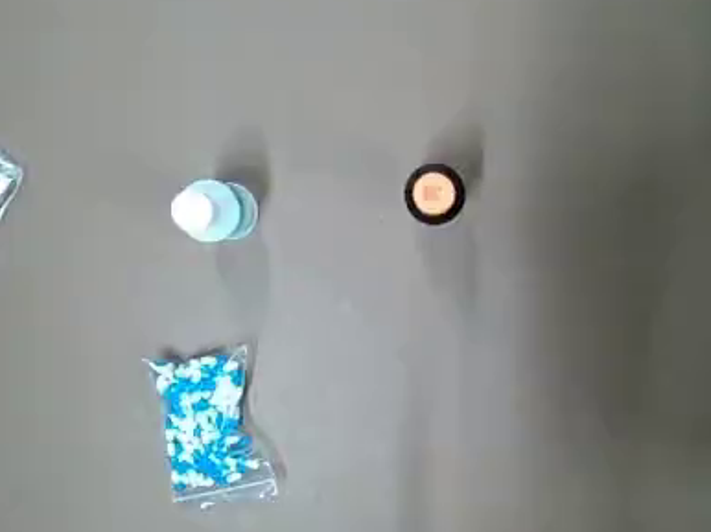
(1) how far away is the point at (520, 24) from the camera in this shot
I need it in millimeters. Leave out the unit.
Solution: 579
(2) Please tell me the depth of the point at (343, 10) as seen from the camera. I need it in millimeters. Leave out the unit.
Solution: 596
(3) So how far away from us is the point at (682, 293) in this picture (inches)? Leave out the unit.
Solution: 22.7
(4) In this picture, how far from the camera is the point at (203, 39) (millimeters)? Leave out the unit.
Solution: 612
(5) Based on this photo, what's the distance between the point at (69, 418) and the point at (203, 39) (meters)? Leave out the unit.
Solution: 0.348
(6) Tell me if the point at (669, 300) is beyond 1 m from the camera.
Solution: no
